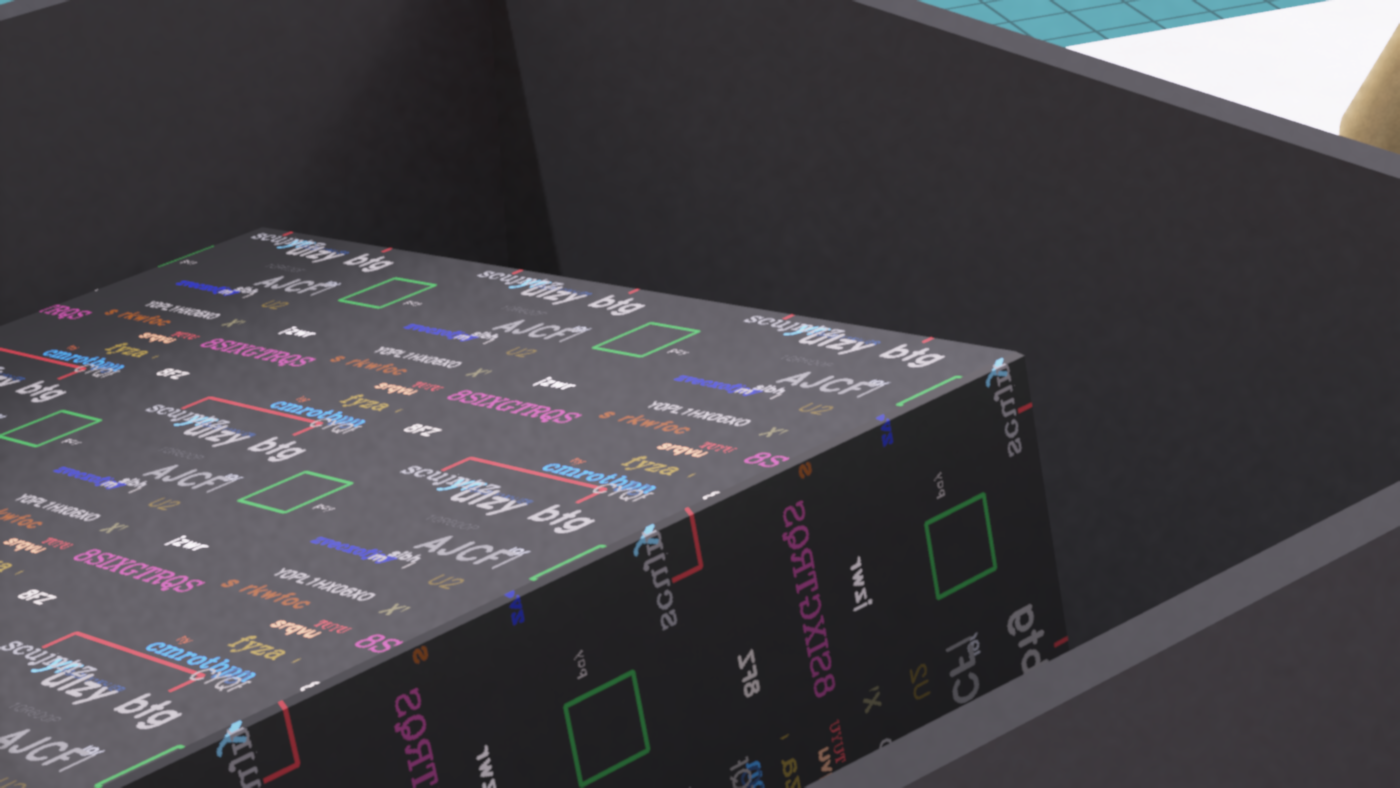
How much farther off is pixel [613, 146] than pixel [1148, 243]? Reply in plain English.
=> That's about 10.3 cm.
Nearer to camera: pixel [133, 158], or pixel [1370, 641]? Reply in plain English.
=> Should be pixel [1370, 641].
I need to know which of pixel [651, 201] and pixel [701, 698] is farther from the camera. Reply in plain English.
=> Pixel [651, 201].
